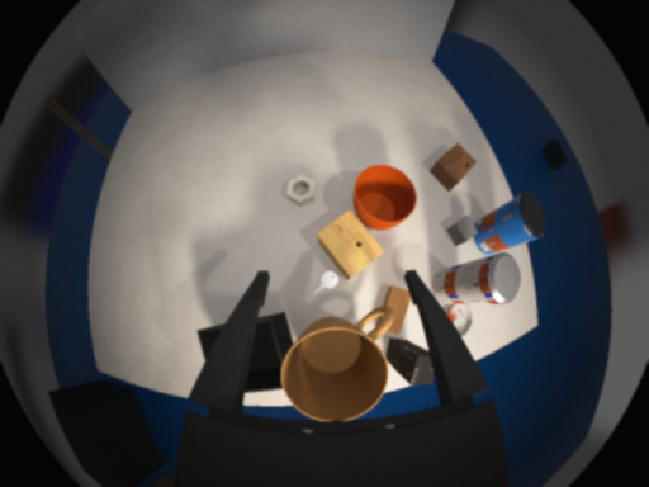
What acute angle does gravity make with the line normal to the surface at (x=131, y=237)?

0 degrees.

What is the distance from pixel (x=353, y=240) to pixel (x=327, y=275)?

6.5cm.

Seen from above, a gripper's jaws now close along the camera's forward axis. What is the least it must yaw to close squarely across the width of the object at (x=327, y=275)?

41 degrees.

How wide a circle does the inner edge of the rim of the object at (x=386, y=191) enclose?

7.8cm.

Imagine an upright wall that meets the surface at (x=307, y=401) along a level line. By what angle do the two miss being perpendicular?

90 degrees.

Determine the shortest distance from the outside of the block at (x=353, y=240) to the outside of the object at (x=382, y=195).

0.6cm.

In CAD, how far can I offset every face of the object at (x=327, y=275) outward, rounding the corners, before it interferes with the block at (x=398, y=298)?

7.0cm.

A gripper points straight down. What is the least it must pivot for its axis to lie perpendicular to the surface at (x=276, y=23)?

90 degrees.

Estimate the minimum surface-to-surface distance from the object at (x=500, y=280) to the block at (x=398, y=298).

3.9cm.

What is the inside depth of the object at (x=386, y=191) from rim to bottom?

6.0cm.

